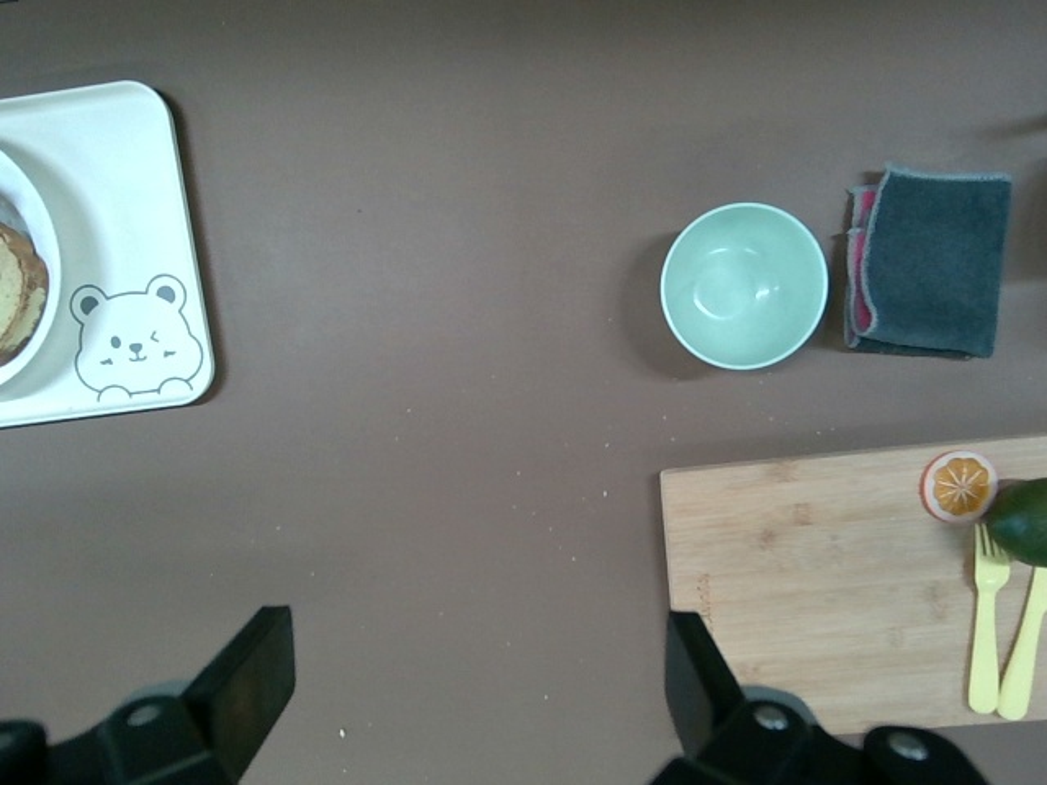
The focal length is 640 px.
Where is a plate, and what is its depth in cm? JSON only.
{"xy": [20, 192], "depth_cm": 51.2}
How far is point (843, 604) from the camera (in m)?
0.52
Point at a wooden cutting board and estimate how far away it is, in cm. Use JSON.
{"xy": [830, 589], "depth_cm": 51.8}
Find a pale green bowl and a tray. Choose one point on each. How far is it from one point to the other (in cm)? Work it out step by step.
Pale green bowl: at (743, 273), depth ≈ 49.6 cm
Tray: at (125, 347), depth ≈ 54.2 cm
Difference in the image plane ≈ 51.9 cm
Depth difference = 54.2 - 49.6 = 4.6 cm
Straight-line distance = √(difference in the image plane² + depth difference²) = √(51.9² + 4.6²) = 52.1 cm
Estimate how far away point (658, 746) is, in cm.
55.5
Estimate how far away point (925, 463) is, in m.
0.50
